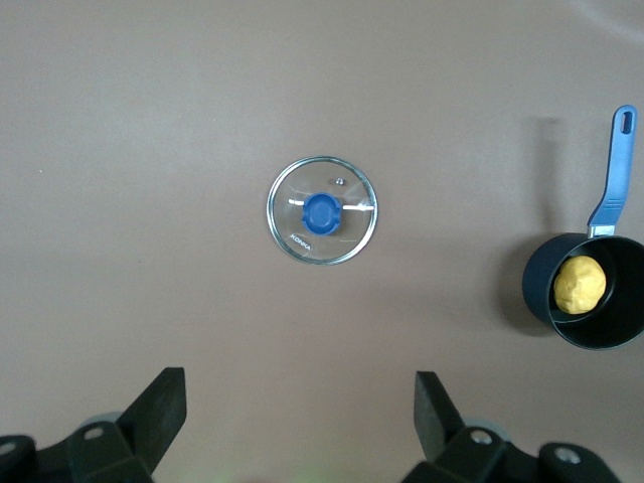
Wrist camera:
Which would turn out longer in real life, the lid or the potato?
the lid
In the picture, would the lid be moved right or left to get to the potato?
right
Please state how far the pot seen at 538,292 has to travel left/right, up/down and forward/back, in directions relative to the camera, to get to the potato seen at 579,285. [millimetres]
right 51 mm, up 12 mm and back 18 mm
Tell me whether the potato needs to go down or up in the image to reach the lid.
up
